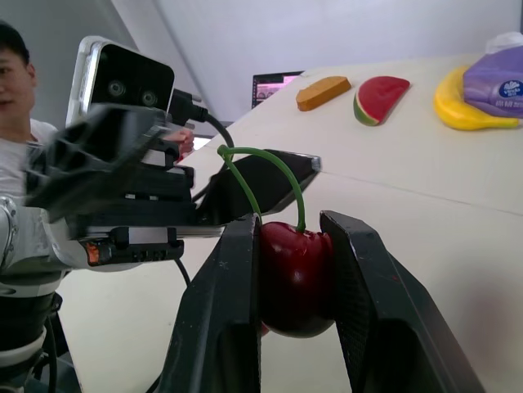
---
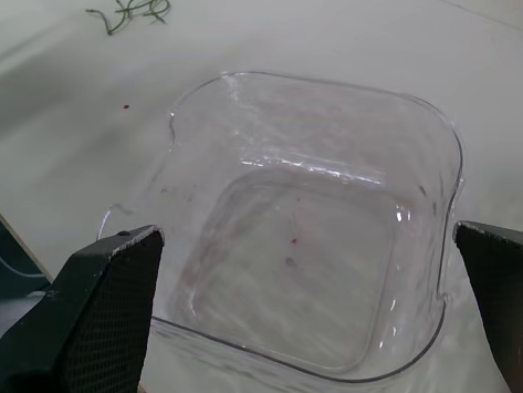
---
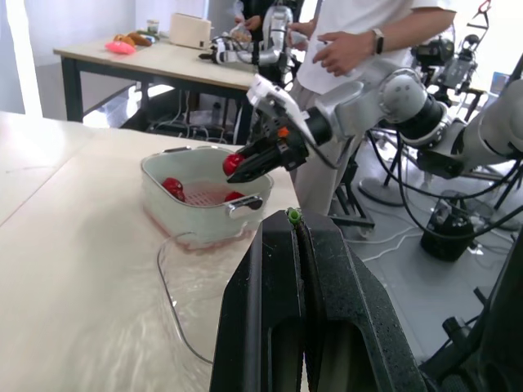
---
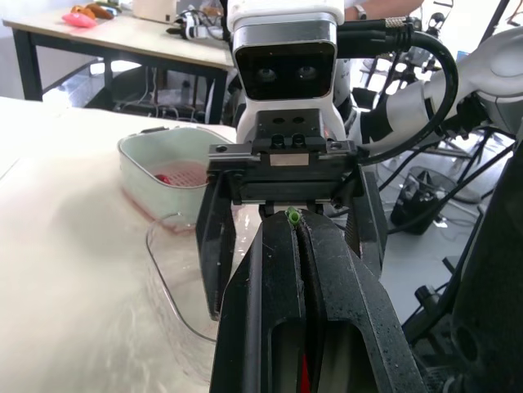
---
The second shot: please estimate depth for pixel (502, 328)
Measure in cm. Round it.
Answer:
8 cm
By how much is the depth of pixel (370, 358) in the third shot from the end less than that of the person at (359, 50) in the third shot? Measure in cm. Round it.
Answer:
58 cm
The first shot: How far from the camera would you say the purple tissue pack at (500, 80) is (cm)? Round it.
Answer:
38 cm
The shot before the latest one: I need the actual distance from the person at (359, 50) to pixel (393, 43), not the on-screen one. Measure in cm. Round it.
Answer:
10 cm
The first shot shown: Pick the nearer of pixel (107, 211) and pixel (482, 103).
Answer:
pixel (107, 211)
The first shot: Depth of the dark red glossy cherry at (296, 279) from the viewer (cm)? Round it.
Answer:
8 cm
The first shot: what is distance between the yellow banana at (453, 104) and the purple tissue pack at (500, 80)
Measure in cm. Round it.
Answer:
6 cm
